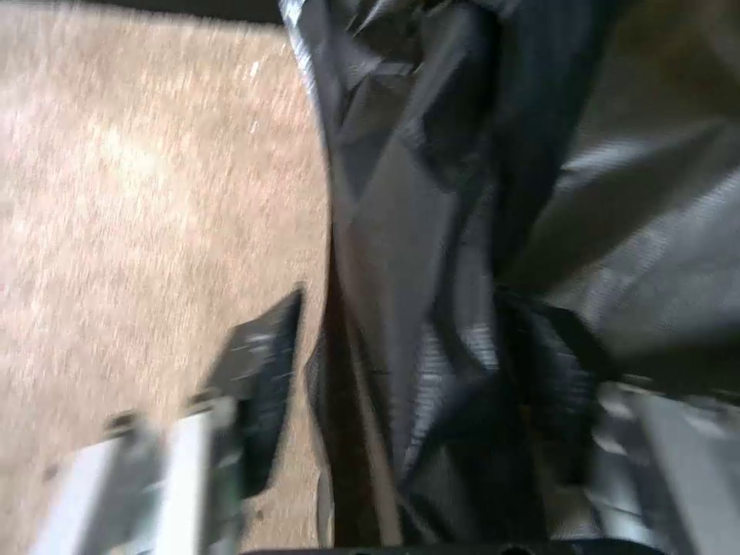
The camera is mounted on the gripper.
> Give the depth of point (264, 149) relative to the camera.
In this image, the depth of point (264, 149) is roughly 0.416 m.
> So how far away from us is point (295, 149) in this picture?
The depth of point (295, 149) is 0.418 m.
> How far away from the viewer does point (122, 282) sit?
The camera's distance to point (122, 282) comes out to 0.366 m.
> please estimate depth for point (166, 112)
From where the picture was taken, point (166, 112) is about 0.422 m away.
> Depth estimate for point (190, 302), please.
The picture puts point (190, 302) at a depth of 0.363 m.
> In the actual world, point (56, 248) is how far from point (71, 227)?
Point (71, 227) lies at a distance from point (56, 248) of about 0.020 m.
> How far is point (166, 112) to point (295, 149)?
In the real scene, point (166, 112) and point (295, 149) are separated by 0.151 m, point to point.
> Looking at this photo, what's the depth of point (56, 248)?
Along the camera's viewing axis, point (56, 248) is 0.371 m out.
